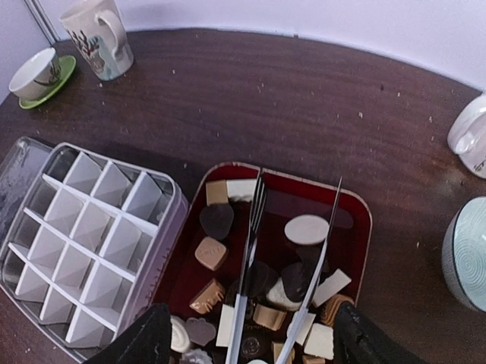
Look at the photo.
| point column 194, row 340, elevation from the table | 2 cm |
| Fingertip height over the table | 13 cm |
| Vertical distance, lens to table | 24 cm |
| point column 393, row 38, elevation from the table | 2 cm |
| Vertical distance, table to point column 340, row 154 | 0 cm |
